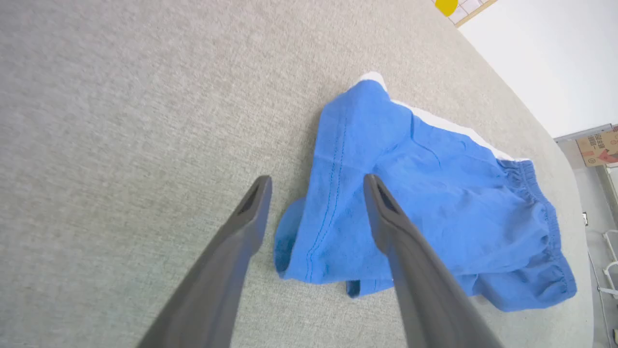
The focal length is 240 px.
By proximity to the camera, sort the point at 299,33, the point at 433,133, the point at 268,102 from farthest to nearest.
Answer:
1. the point at 433,133
2. the point at 299,33
3. the point at 268,102

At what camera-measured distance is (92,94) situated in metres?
0.129

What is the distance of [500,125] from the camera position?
13.83 inches

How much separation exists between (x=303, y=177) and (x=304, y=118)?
0.153 ft

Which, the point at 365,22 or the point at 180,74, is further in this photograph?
the point at 365,22

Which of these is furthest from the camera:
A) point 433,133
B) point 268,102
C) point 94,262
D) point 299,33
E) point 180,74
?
point 433,133

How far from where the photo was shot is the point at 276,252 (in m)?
0.159

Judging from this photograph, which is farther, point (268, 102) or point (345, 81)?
point (345, 81)

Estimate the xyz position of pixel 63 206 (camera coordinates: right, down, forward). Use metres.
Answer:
(-0.126, 0.022, 0.116)

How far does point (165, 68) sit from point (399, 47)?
0.236m

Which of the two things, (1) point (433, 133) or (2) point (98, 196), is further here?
(1) point (433, 133)

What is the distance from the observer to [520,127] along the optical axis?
15.66 inches

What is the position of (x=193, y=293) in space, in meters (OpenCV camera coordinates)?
(-0.029, 0.032, 0.058)

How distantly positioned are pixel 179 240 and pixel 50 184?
70 millimetres

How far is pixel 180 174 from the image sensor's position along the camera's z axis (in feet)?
0.469

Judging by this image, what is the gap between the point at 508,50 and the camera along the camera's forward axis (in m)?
0.985

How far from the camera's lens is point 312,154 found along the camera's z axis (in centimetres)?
18.5

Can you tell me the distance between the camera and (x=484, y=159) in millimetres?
261

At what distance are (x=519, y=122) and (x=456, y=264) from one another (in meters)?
0.366

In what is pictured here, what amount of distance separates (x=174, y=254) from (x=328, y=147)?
0.383 ft

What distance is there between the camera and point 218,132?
0.156 metres

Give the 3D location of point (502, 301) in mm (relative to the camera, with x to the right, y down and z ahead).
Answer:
(192, 135, 223)

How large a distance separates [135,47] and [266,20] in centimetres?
9.8
